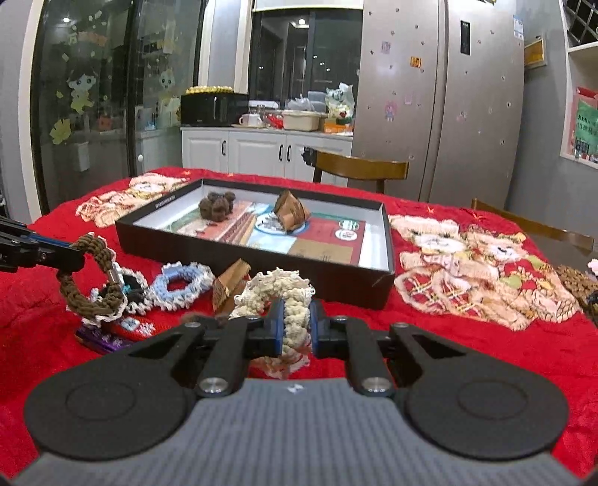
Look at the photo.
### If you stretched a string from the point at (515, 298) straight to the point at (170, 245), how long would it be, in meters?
0.412

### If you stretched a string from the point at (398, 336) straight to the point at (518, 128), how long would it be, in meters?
1.621

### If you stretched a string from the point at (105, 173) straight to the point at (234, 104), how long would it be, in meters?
1.078

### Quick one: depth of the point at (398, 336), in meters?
0.080

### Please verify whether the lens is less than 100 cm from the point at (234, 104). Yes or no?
No

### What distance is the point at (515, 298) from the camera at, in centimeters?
26.0

